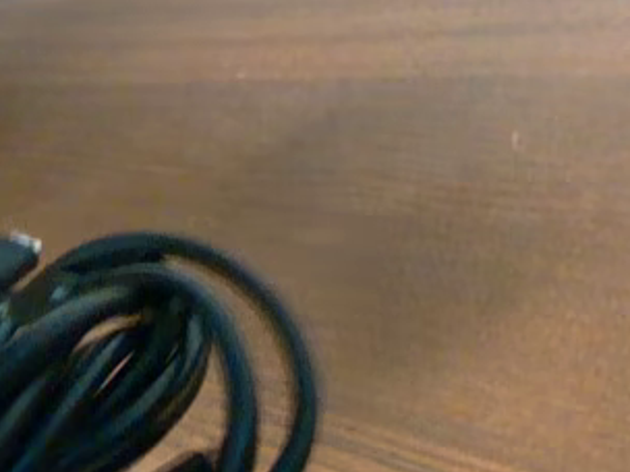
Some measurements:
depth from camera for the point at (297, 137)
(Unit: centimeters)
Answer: 48.2 cm or so.
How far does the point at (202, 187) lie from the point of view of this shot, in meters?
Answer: The camera is 0.500 m from the point at (202, 187).
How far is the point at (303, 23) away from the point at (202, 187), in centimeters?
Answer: Estimated: 15.5 cm.
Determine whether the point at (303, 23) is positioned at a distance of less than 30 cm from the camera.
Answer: Nope.
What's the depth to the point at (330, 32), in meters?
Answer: Roughly 0.523 m from the viewpoint.
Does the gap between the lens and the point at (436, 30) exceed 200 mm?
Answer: Yep.
